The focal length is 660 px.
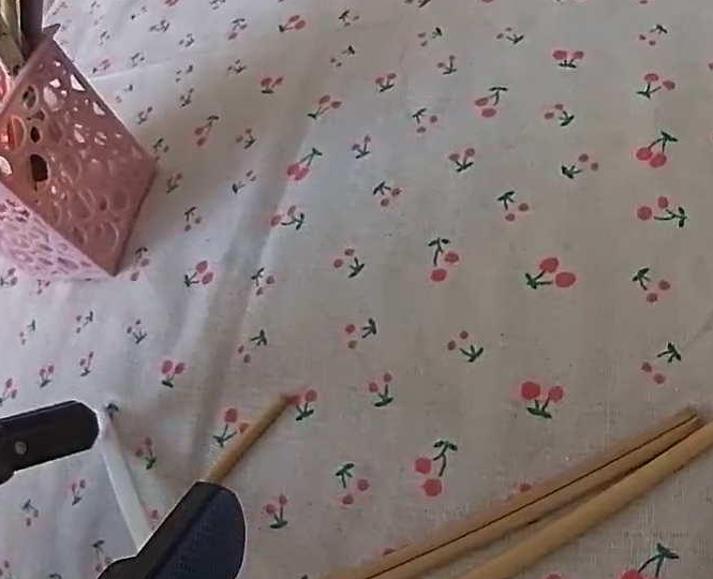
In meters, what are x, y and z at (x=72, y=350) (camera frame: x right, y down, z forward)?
(-0.140, 0.028, 0.301)

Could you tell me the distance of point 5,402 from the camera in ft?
1.003

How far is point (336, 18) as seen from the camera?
33.6 cm

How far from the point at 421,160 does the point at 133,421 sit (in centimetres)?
16.2

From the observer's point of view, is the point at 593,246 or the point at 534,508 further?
the point at 593,246

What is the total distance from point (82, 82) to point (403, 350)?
19.5 centimetres

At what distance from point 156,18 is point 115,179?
0.164 metres

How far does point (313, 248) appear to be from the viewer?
0.879 feet

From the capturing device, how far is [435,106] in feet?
0.918

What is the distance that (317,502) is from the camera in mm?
217

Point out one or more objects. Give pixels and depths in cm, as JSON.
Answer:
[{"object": "chopsticks", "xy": [539, 548], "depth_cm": 17.7}]

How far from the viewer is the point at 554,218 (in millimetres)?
231

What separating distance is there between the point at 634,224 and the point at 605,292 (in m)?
0.029

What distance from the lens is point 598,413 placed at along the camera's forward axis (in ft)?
0.631

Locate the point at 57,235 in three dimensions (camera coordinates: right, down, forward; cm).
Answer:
(-13.7, -2.4, 27.8)

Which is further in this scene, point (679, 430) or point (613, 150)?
point (613, 150)

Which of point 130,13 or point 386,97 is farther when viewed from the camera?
point 130,13

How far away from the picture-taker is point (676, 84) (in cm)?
23.7
